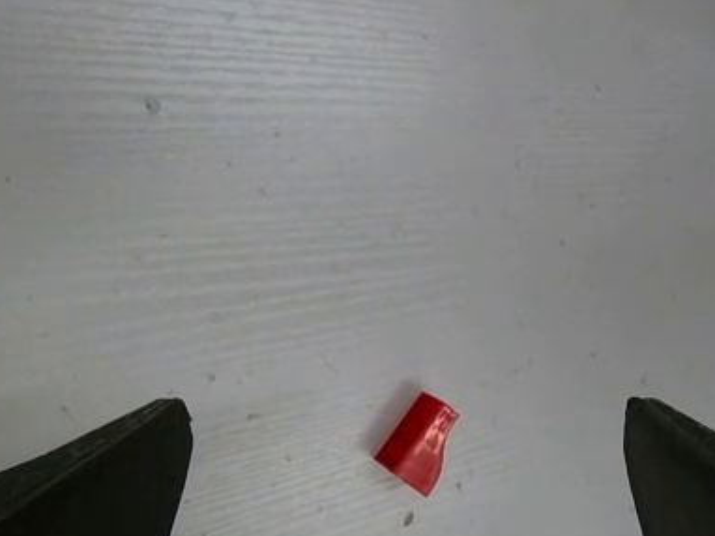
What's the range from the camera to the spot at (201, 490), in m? The depth is 0.243 m.
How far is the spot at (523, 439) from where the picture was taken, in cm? Its depth is about 29.8 cm.
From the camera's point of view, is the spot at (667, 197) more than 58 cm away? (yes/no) No
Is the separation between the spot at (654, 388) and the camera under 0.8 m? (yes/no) Yes
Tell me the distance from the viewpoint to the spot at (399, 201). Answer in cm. Looks like 26.3 cm.
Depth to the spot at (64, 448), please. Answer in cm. It's roughly 11.7 cm from the lens.
